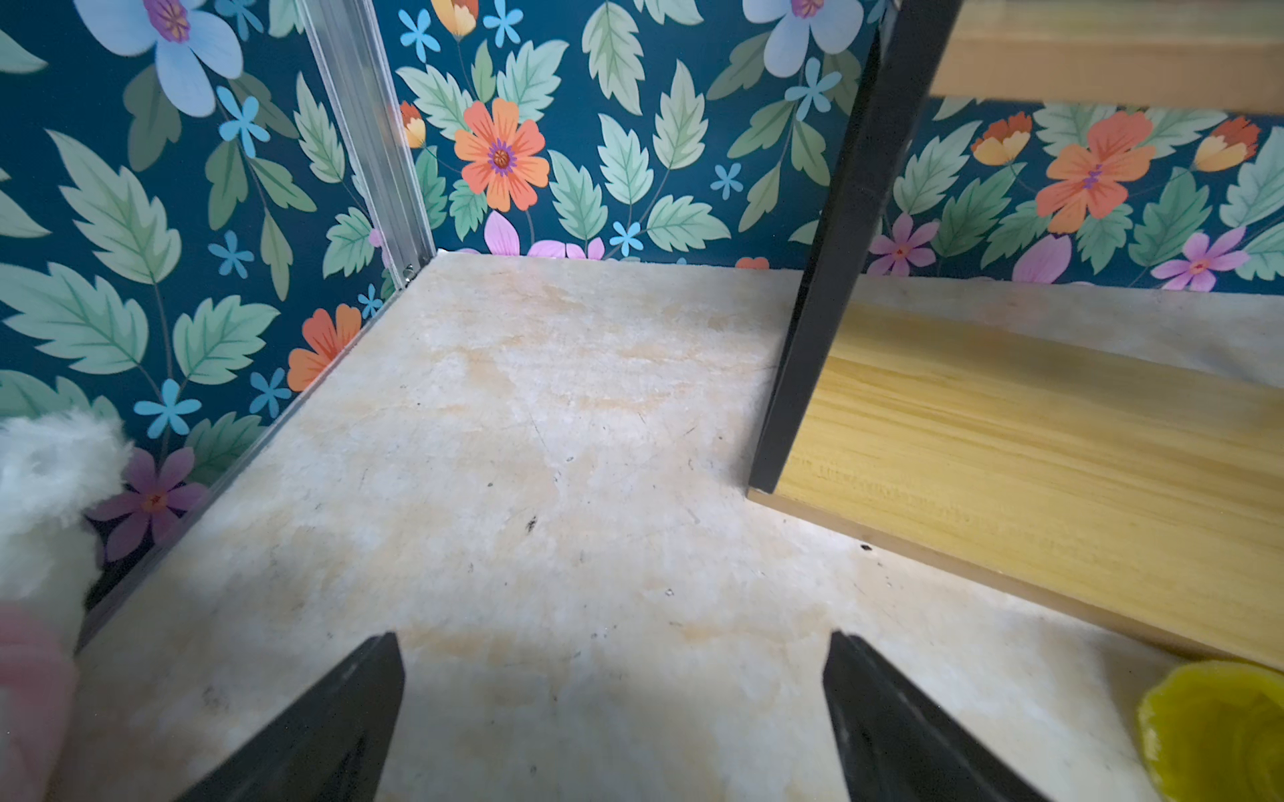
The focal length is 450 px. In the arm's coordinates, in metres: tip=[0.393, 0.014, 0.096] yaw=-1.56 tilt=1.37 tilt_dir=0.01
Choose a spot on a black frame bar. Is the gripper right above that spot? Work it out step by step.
Black frame bar: pixel (889, 107)
Going straight down, the gripper lands at: (622, 783)
Gap right in the picture: about 0.064 m
Gap up in the picture: about 0.080 m
Picture right, in the arm's axes = (cos(yaw), sin(yaw)) = (cos(-1.56), sin(-1.56)) = (0.011, -1.000)
Picture up, in the arm's axes = (-sin(yaw), cos(yaw)) = (1.000, 0.011)
Move = gap right * picture right + gap up * picture up = 0.064 * (0.011, -1.000) + 0.080 * (1.000, 0.011) = (0.081, -0.063) m
New position = tip + move = (0.393, 0.014) + (0.081, -0.063) = (0.474, -0.049) m
Length of the move = sqrt(0.081^2 + (-0.063)^2) = 0.103 m
Lined up (within 0.02 m)? 0.103 >= 0.02, so no
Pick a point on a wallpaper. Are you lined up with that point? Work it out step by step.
Wallpaper: pixel (194, 282)
Going straight down, the gripper lands at: (622, 783)
Gap right in the picture: about -0.267 m
Gap up in the picture: about 0.221 m
Picture right, in the arm's axes = (cos(yaw), sin(yaw)) = (cos(-1.56), sin(-1.56)) = (0.011, -1.000)
Picture up, in the arm's axes = (-sin(yaw), cos(yaw)) = (1.000, 0.011)
Move = gap right * picture right + gap up * picture up = -0.267 * (0.011, -1.000) + 0.221 * (1.000, 0.011) = (0.218, 0.269) m
New position = tip + move = (0.393, 0.014) + (0.218, 0.269) = (0.611, 0.283) m
Length of the move = sqrt(0.218^2 + 0.269^2) = 0.346 m
Lined up (within 0.02 m)? 0.346 >= 0.02, so no
